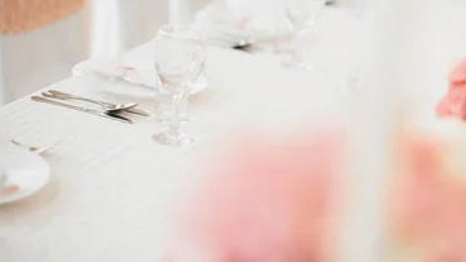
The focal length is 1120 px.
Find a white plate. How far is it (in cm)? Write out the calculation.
Pixel: (125, 84)
Opposite edges: (72, 72), (205, 89)
Size in pixels = √((205 - 72)² + (89 - 72)²) = 134 px
True size ≈ 23.9 cm
Distance from the camera = focal length · true size / size in pixels = 1120 · 23.9 / 134 = 199.8 cm
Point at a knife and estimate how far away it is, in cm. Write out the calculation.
Pixel: (81, 109)
Opposite edges: (30, 98), (131, 122)
Size in pixels = √((131 - 30)² + (122 - 98)²) = 104 px
True size ≈ 17.6 cm
Distance from the camera = focal length · true size / size in pixels = 1120 · 17.6 / 104 = 189.5 cm
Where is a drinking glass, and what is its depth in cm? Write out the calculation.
Pixel: (177, 77)
Opposite edges: (172, 144), (182, 25)
Size in pixels = √((182 - 172)² + (144 - 25)²) = 119 px
True size ≈ 19.4 cm
Distance from the camera = focal length · true size / size in pixels = 1120 · 19.4 / 119 = 182.6 cm
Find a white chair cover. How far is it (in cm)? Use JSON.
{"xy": [25, 3], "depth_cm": 253.0}
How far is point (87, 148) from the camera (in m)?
1.779
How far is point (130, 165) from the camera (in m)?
1.744
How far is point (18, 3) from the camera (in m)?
2.509
